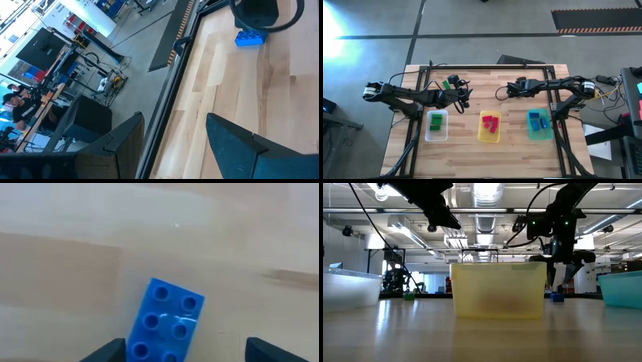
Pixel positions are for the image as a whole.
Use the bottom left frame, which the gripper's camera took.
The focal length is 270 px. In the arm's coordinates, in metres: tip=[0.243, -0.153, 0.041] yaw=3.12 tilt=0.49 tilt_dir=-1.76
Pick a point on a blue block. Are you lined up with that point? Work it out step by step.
Blue block: pixel (165, 342)
Going straight down, the gripper lands at: (180, 349)
Error right in the image ≈ -0.008 m
Error up in the image ≈ 0.004 m
Image right, in the arm's axes = (cos(yaw), sin(yaw)) = (cos(3.12), sin(3.12)) = (-1.000, 0.022)
Image up, in the arm's axes = (-sin(yaw), cos(yaw)) = (-0.022, -1.000)
Move = error right × image right + error up × image up = -0.008 × (-1.000, 0.022) + 0.004 × (-0.022, -1.000) = (0.008, -0.004) m
Target = tip + move = (0.243, -0.153) + (0.008, -0.004) = (0.251, -0.157) m
Length of the move = √(0.008² + (-0.004)²) = 0.009 m
Lined up (within 0.02 m)? 0.009 < 0.02, so yes
